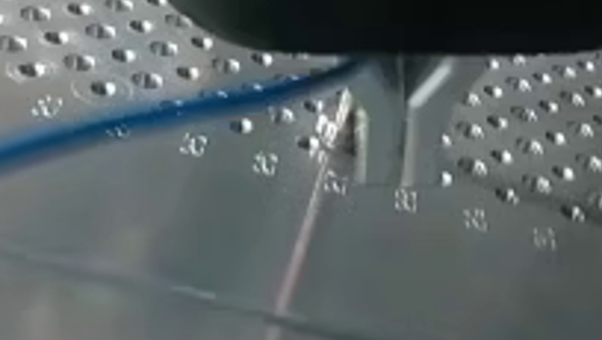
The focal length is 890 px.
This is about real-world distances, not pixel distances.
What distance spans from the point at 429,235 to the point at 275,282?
49mm

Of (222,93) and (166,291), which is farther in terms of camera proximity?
(222,93)

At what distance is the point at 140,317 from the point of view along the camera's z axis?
0.19m

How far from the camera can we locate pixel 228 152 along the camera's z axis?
9.62 inches

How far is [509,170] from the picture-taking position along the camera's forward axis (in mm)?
270

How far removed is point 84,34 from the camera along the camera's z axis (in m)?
0.28

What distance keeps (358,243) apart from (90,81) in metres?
0.09

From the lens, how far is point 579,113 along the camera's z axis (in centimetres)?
31.0

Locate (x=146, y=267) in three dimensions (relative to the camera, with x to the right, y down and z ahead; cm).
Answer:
(-3.4, 2.2, 20.3)

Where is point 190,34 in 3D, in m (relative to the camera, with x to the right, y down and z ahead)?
(-0.036, -0.044, 0.290)

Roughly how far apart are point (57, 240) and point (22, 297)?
1.8cm

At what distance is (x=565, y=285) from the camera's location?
0.23 metres

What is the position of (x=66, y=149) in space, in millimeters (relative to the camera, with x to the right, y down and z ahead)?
(-59, -5, 229)

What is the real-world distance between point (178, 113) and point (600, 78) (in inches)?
6.70

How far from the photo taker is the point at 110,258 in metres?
0.20

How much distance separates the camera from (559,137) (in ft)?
0.96

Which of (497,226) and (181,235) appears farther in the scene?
(497,226)

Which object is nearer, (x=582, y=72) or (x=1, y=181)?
(x=1, y=181)

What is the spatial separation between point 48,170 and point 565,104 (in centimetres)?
18.1

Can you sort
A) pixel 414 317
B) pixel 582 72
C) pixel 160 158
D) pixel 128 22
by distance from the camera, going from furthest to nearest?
pixel 582 72
pixel 128 22
pixel 160 158
pixel 414 317

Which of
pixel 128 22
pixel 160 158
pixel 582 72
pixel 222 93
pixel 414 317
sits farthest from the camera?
pixel 582 72

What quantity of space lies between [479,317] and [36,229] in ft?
0.34

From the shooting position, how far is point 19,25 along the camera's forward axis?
0.27 m
